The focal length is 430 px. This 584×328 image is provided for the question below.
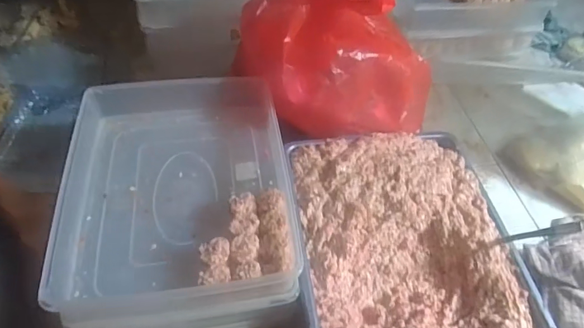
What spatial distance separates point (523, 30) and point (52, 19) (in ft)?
3.636

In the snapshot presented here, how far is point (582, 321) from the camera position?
575mm

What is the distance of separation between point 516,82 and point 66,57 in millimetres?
1087

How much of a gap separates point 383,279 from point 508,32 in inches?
27.74

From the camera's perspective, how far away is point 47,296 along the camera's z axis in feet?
1.494

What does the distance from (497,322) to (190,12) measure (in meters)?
0.803

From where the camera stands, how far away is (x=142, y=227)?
23.05 inches

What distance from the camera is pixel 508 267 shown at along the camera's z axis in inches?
22.34

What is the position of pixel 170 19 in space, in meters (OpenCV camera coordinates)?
(-0.254, -0.305, 0.917)

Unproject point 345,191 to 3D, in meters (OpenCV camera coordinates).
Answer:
(0.078, 0.041, 0.625)

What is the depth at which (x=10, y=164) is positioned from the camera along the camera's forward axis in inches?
31.71

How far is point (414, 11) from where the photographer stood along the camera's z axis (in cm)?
88.5

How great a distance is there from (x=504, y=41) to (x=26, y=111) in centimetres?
105.0

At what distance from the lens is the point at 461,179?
0.657m

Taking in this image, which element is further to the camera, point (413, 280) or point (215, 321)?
point (413, 280)

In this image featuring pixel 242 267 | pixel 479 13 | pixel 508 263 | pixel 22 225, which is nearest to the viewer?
pixel 242 267

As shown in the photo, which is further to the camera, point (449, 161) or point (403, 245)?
point (449, 161)

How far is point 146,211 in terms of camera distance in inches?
23.78

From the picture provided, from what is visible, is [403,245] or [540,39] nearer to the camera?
[403,245]

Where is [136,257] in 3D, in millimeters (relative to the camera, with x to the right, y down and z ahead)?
(-198, 121, 553)

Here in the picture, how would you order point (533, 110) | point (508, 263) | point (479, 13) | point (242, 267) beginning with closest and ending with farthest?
point (242, 267) → point (508, 263) → point (479, 13) → point (533, 110)

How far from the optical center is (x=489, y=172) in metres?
0.842

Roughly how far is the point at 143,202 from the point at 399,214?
1.203 ft
